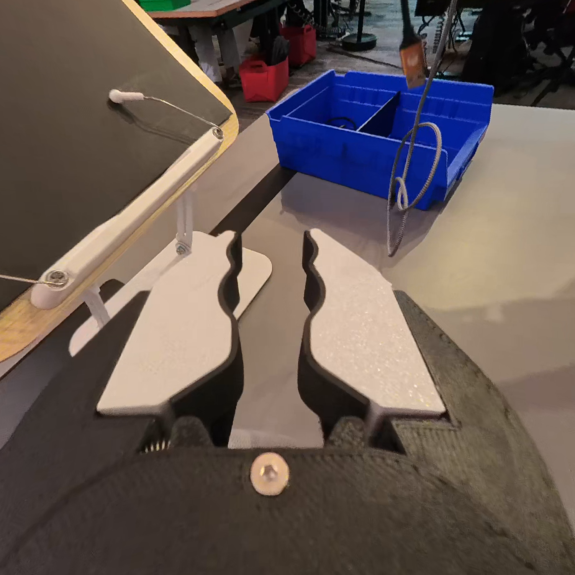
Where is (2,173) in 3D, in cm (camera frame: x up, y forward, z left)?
(7.5, 18.4, 18.5)

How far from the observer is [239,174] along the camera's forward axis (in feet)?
1.810

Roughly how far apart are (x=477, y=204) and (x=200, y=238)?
16.00 inches

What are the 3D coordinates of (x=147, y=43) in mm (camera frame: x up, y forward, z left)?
(243, 276, 139)

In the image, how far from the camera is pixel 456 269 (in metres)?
0.385

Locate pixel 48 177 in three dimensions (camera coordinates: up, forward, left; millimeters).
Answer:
(78, 199, 167)

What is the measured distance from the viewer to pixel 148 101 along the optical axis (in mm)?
261

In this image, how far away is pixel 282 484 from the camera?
5.2cm

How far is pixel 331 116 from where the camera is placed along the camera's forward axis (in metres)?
0.621

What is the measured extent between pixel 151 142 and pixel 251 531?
28.5 cm

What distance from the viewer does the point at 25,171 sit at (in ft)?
0.629

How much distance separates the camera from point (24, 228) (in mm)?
186

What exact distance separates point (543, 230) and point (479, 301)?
0.159m

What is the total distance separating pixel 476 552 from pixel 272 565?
2.7 centimetres

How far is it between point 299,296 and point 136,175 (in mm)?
221

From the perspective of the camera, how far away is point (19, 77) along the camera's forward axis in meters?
0.202

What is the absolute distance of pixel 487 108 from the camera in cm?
47.6

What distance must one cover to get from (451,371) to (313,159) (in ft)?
1.578
